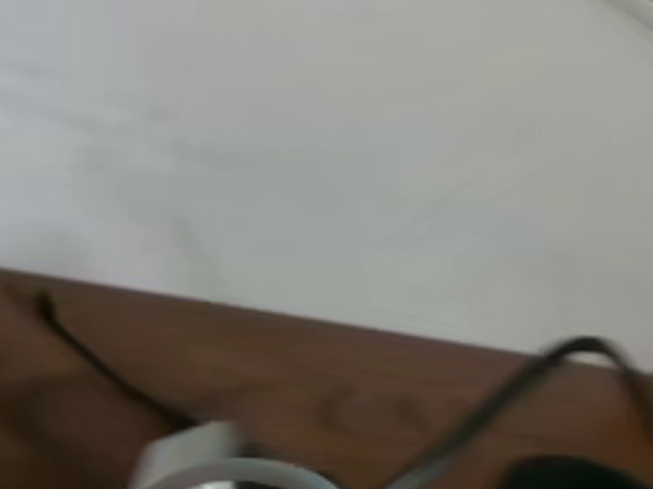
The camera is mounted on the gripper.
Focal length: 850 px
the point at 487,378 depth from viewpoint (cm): 83
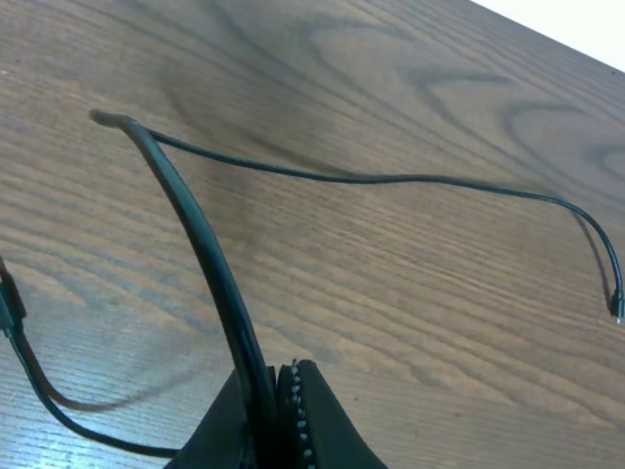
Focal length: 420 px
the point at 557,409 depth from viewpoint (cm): 38
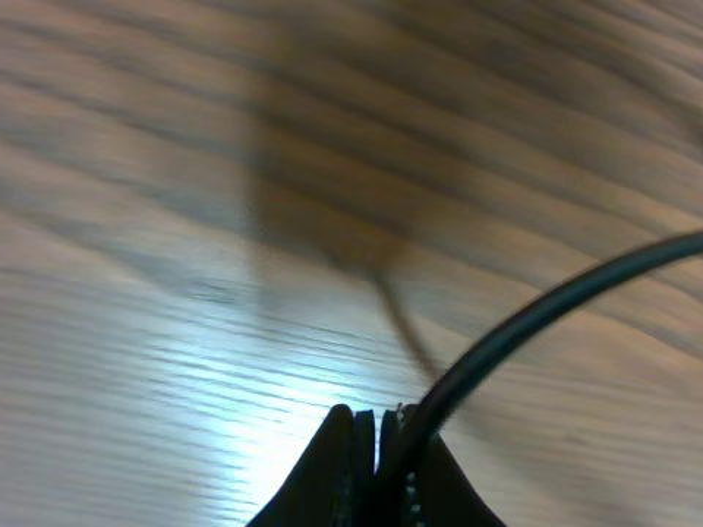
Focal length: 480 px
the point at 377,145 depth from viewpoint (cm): 12
